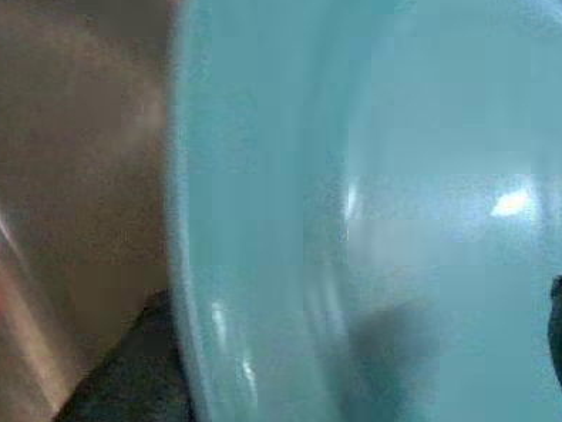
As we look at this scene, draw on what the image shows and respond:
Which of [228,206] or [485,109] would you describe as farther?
[485,109]

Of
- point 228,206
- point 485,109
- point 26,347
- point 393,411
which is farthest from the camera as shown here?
point 26,347

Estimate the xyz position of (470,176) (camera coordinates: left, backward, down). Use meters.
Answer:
(-0.043, -0.129, -0.008)

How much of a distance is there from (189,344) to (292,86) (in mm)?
44

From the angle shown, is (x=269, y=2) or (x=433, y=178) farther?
(x=433, y=178)

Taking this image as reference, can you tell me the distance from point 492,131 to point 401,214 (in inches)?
1.52

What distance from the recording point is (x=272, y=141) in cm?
8.7

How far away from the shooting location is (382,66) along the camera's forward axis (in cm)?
11.8

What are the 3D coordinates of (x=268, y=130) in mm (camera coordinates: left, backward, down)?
(2, -86, -12)

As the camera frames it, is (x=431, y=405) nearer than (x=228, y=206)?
No

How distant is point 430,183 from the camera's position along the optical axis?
0.400 ft

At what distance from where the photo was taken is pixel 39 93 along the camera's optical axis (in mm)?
272

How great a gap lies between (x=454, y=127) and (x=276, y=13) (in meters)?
0.058

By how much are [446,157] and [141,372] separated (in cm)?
8.3

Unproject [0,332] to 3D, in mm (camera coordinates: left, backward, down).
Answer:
(121, -265, 54)

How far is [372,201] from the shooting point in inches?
4.41

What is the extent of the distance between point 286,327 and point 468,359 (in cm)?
5.3

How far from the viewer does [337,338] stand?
9.7 centimetres

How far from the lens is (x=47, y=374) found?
259 millimetres

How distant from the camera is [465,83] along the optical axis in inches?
5.23

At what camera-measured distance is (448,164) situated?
4.95 inches

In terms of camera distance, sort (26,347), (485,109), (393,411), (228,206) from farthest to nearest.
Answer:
(26,347)
(485,109)
(393,411)
(228,206)
